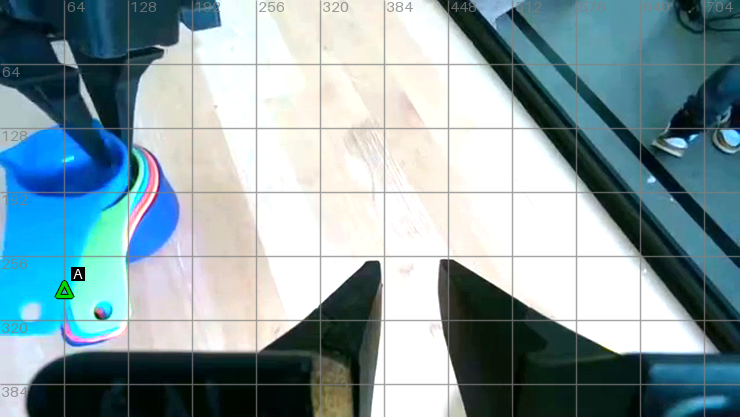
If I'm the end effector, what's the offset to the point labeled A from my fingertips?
left by 17.9 centimeters; down by 5.6 centimeters; forward by 7.9 centimeters

